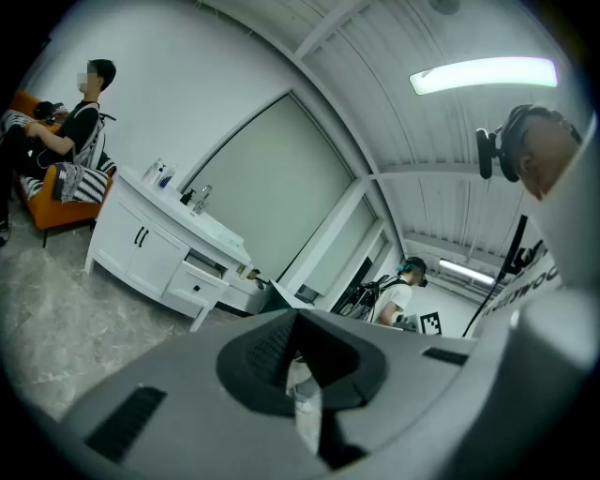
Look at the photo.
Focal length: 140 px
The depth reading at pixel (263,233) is 1.63 meters.
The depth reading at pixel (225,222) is 1.39 meters.
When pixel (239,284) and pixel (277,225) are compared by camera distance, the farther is pixel (277,225).
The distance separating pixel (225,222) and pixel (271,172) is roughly 0.74 meters.
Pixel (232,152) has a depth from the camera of 1.23 meters.
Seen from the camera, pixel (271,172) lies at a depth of 1.48 meters.
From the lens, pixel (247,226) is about 1.52 meters away.
